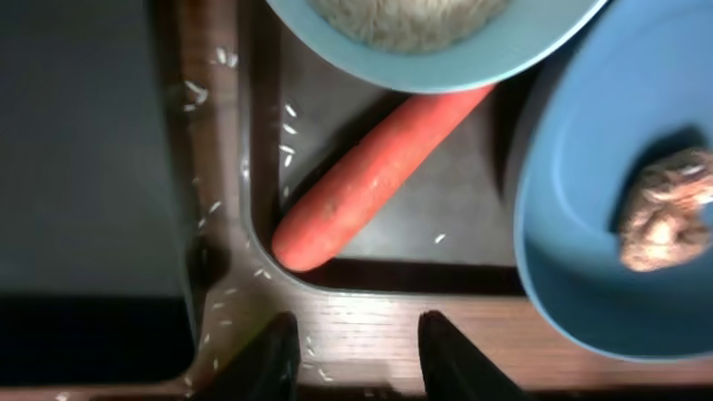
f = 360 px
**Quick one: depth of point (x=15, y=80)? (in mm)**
143 mm

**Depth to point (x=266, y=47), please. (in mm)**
144 mm

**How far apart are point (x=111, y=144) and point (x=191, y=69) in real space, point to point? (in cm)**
4.9 cm

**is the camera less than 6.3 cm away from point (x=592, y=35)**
no

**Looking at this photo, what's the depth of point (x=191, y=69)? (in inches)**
5.8 in

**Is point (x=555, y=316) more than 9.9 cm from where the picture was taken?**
yes

